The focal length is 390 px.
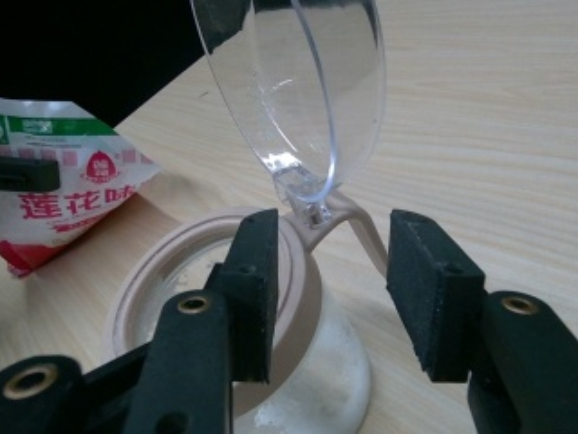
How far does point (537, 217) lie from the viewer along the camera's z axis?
8.13 inches

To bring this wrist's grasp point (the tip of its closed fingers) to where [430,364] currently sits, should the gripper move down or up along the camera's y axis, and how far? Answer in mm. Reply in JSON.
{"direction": "down", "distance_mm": 21}

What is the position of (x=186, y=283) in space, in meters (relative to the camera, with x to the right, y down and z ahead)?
(-0.043, 0.028, 0.166)

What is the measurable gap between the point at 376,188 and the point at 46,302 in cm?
28.2

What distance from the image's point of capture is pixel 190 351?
0.189ft

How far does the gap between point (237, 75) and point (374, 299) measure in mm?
136

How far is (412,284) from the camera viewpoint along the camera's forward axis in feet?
0.280

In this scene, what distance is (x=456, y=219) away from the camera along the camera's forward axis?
0.225 m

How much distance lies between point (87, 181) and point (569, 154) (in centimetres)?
32.2

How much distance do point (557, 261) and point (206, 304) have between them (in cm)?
18.7

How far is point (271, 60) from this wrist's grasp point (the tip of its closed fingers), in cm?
7.0

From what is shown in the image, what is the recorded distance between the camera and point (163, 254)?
0.523 ft

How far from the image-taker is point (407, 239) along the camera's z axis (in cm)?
8.9

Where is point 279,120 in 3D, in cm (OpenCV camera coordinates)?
(-0.3, -3.4, 13.7)

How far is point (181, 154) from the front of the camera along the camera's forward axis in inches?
16.10

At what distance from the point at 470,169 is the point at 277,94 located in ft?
0.528

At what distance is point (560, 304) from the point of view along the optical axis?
17.4cm

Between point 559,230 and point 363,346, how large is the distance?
11.7cm

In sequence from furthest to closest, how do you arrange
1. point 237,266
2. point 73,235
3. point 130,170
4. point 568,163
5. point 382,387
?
point 73,235 → point 130,170 → point 568,163 → point 382,387 → point 237,266

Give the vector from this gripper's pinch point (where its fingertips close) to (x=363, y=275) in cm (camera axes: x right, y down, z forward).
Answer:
(3.1, 2.5, 11.3)

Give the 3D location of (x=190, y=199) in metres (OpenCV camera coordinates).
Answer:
(-0.086, -0.015, 0.346)

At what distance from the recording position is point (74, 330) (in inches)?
11.48

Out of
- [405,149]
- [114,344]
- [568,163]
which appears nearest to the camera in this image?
[114,344]

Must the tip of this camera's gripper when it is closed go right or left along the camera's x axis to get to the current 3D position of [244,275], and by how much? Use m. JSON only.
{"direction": "left", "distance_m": 0.020}

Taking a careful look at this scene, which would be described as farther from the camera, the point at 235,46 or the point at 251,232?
the point at 235,46

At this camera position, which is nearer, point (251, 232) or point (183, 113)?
point (251, 232)
